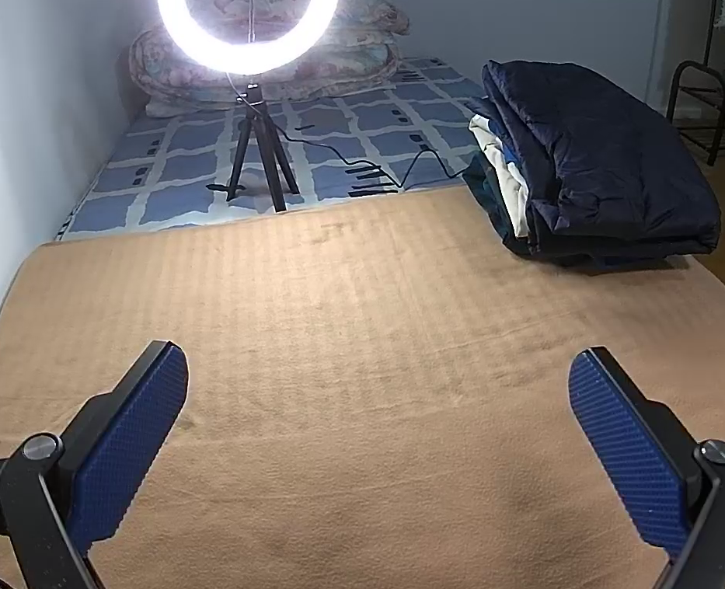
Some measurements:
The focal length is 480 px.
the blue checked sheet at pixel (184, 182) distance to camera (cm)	80.4
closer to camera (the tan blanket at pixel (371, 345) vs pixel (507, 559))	pixel (507, 559)
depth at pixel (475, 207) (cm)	68.7
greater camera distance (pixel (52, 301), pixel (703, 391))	pixel (52, 301)
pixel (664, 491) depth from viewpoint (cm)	7.2
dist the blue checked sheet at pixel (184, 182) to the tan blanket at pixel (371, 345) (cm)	52.0
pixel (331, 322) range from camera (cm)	51.3
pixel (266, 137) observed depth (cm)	65.9
